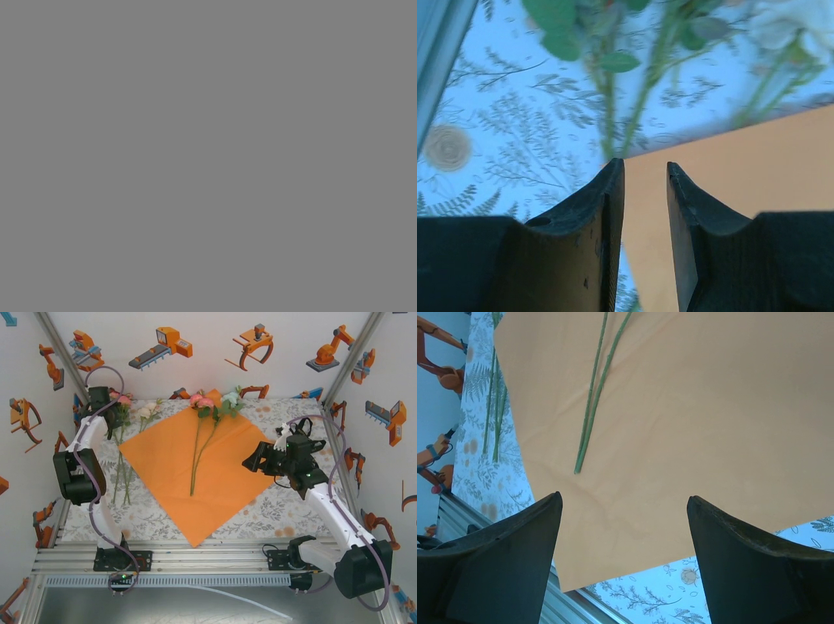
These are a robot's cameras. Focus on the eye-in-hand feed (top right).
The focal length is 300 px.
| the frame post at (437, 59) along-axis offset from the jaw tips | 12.4 centimetres |
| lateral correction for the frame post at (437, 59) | Left |
